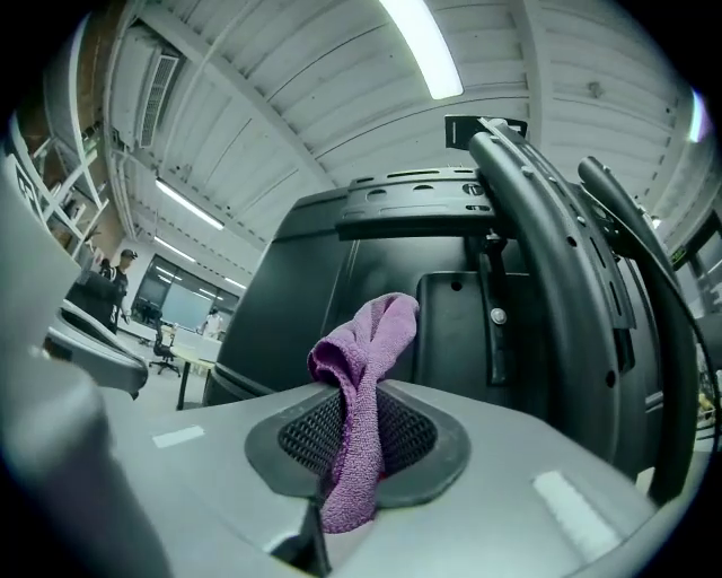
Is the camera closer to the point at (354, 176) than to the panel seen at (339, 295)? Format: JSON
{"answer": false}
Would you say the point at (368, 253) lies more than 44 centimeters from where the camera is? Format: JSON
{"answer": false}
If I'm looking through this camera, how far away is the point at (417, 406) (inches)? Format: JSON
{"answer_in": 2.6}
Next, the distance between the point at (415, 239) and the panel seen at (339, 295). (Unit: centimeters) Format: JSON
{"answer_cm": 15.3}
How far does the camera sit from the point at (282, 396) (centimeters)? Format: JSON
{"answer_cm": 7.1}
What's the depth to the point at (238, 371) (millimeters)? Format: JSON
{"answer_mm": 251}
